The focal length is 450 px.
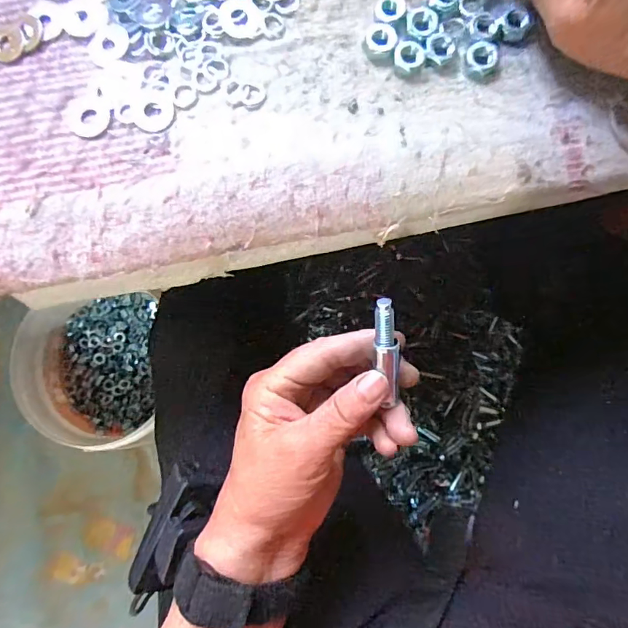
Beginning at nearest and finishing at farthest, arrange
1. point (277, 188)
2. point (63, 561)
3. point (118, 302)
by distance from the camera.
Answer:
1. point (277, 188)
2. point (118, 302)
3. point (63, 561)

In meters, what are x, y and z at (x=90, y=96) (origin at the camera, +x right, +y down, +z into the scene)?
(-0.121, -0.118, 0.245)

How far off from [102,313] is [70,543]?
38.0cm

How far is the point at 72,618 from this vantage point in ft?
2.274

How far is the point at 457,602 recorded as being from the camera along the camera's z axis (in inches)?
11.95

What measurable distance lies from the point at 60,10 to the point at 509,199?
0.265 metres

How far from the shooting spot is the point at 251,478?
0.724 feet

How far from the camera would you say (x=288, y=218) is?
0.233 metres

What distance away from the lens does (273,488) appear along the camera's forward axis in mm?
216

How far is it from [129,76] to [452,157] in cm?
17.8

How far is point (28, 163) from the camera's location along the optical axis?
0.776 feet

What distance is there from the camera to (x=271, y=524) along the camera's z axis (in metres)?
0.225

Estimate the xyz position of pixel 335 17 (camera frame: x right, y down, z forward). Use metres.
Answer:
(0.012, -0.163, 0.249)

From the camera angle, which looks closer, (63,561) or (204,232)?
(204,232)

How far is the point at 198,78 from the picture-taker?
0.801ft

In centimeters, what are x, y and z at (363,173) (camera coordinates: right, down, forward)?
(2.5, -7.2, 23.1)

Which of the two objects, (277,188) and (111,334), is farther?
(111,334)

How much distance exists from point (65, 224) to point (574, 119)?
26.6 centimetres

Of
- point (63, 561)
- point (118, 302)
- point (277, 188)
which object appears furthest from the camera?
point (63, 561)

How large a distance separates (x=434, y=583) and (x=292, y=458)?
0.186m

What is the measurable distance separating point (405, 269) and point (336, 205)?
44.6cm

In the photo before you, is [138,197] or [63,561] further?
[63,561]

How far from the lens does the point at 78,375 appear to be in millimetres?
633
